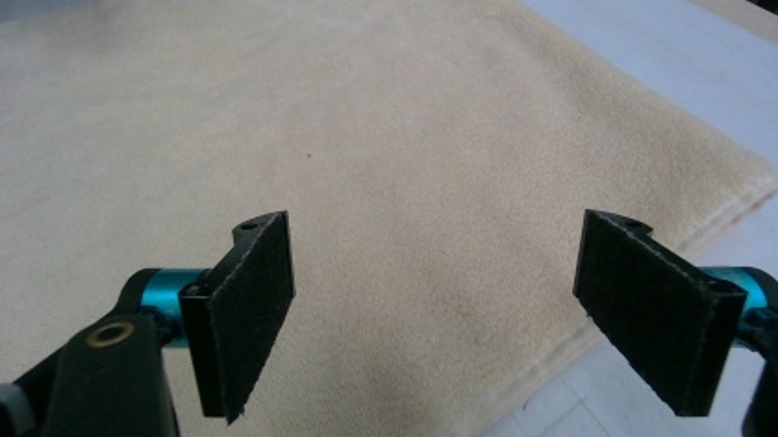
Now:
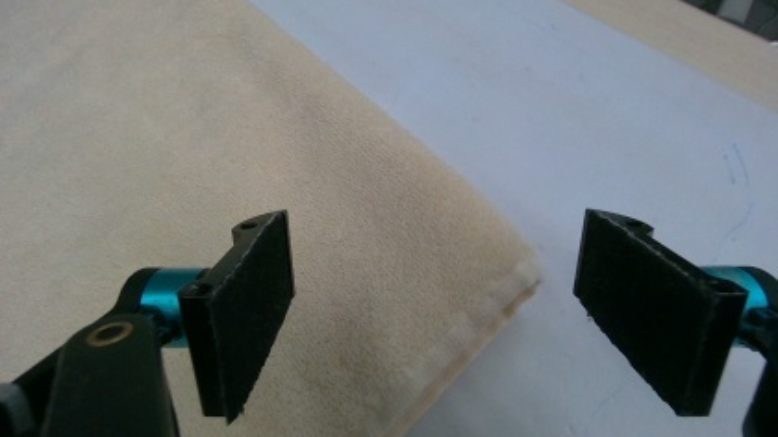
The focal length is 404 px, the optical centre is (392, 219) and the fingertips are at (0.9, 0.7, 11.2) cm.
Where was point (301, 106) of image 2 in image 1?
[568, 69]
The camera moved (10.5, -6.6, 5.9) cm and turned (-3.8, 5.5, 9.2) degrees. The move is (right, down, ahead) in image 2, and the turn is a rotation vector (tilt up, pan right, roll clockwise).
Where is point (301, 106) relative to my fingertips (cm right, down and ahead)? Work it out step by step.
Same point in image 1: (568, 69)
Lens distortion: small
Without the rotation = (568, 69) rotated by (3.8, -5.5, -9.2) degrees = (500, 20)
Disparity in x = 500 − 301 = 199 px
Pixels from centre = 500 − 392 = 108 px
Depth = (focal length × move right − pixels from centre × move ahead) / disparity = (404 × 10.5 − 108 × 5.9) / 199 = (4242 − 637.2) / 199 = 3604.8 / 199 = 18.1 cm
Right of the camera = (x − centre x) × depth / focal length = (301 − 392) × 18.1 / 404 = -4.1 cm
Down from the camera = (y − centre y) × depth / focal length = (106 − 219) × 18.1 / 404 = -5.1 cm
Offset = (right, down, depth) − fingertips = (-4.1, -5.1, 18.1) − (0.9, 0.7, 11.2) = (-5.0, -5.8, 6.9) cm
Would closing now pinch that exact spot? no
